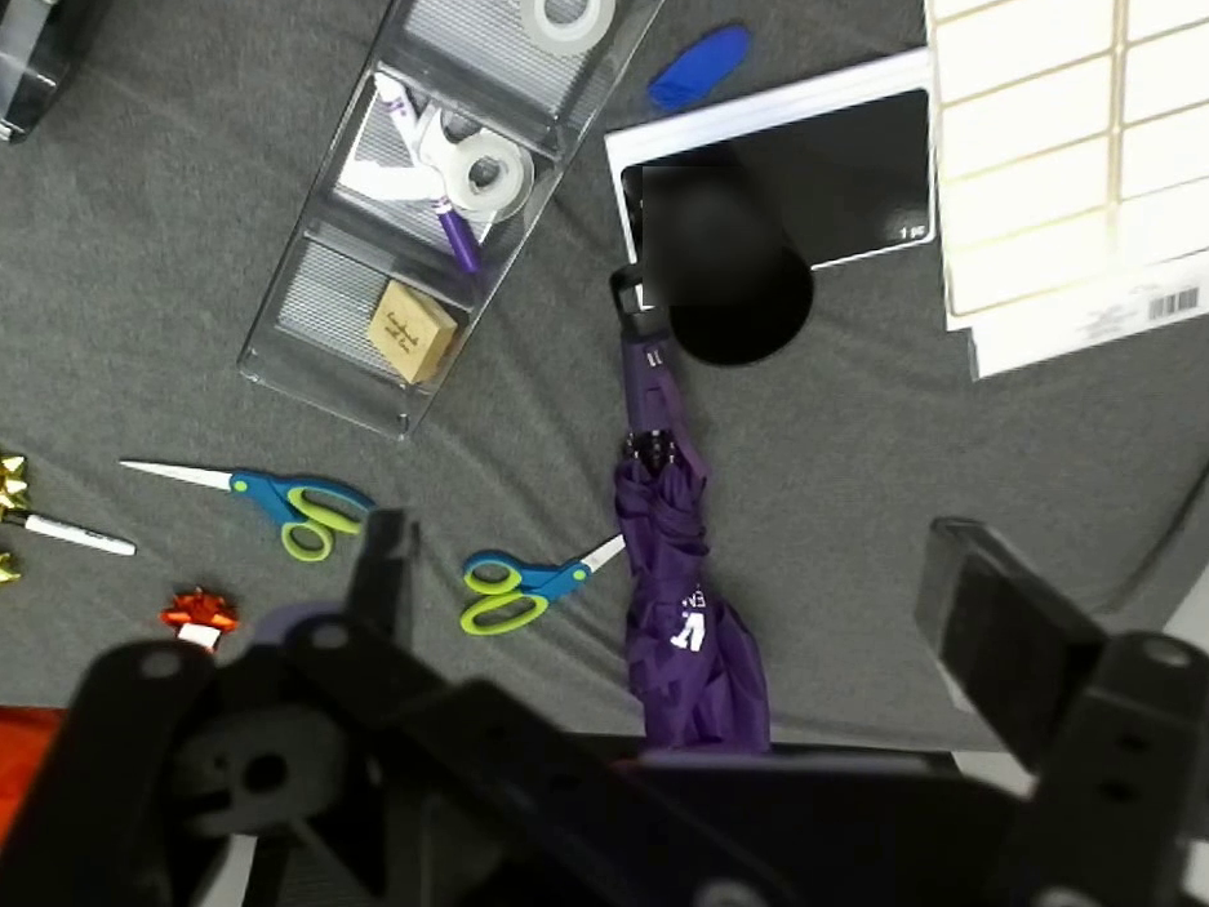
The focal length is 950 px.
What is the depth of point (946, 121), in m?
0.597
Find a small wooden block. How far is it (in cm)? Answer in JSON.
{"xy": [414, 328], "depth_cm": 63.0}
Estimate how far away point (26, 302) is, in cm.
66.6
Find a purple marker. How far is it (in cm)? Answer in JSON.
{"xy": [391, 92], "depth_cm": 57.7}
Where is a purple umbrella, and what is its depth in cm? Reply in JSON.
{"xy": [689, 644], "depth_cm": 77.6}
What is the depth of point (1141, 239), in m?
0.646
